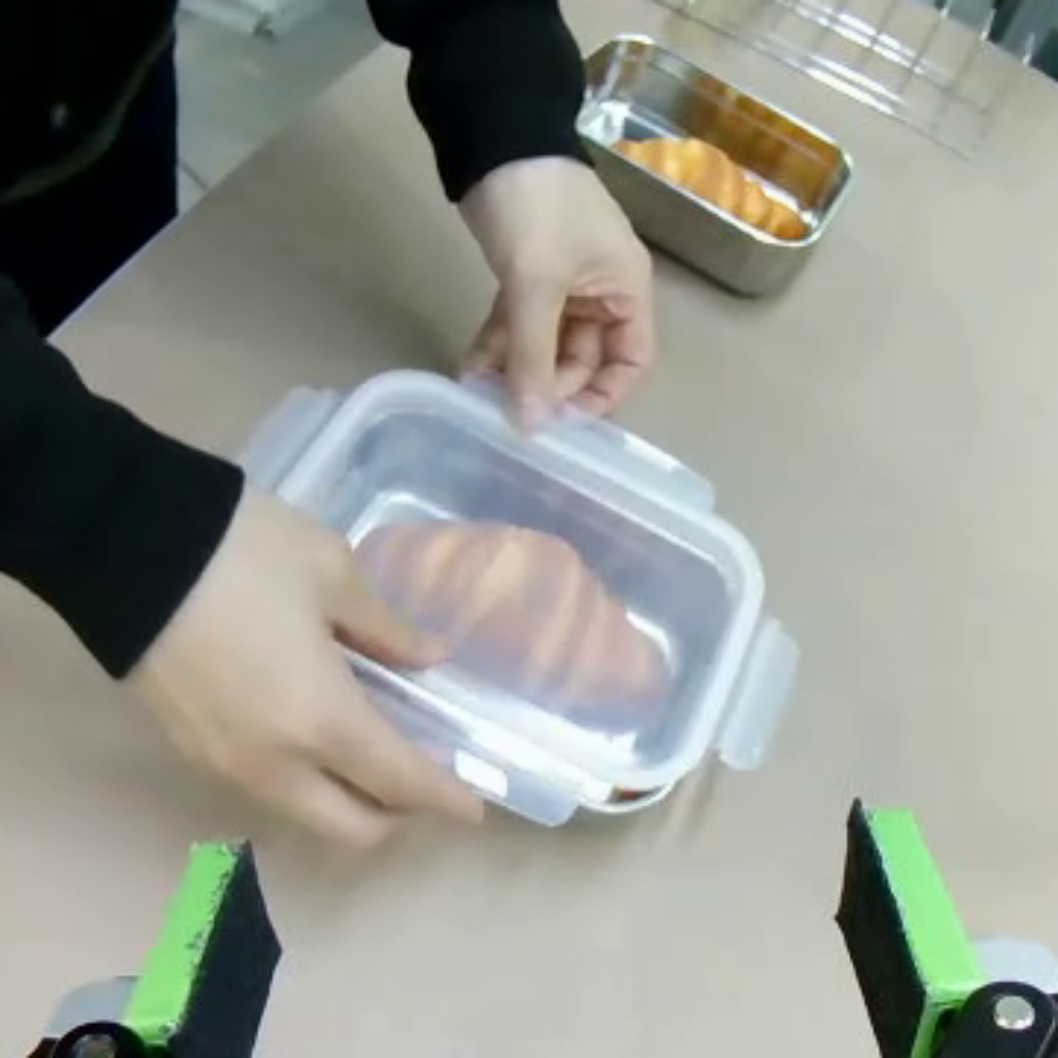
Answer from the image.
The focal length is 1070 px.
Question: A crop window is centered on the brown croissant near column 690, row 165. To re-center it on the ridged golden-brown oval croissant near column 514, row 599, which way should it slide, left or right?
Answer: Left.

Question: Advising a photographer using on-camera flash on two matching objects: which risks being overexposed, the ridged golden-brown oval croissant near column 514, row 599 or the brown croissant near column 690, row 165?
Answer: The ridged golden-brown oval croissant.

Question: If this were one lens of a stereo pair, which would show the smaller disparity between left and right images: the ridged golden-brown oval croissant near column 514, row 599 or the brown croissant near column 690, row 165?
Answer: The brown croissant.

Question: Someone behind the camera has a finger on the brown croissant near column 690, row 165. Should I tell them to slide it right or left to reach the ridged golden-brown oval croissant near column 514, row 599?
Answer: Left.

